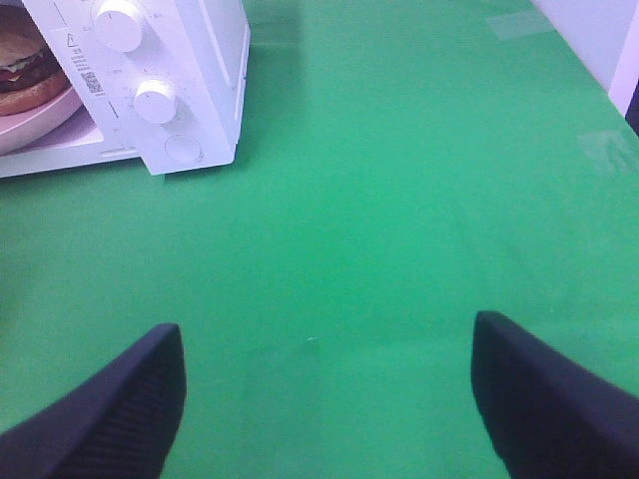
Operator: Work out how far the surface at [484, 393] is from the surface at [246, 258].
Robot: 36.0 cm
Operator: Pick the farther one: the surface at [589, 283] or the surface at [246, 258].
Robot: the surface at [246, 258]
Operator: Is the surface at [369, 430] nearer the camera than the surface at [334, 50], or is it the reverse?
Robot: the surface at [369, 430]
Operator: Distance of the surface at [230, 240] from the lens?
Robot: 47.4 cm
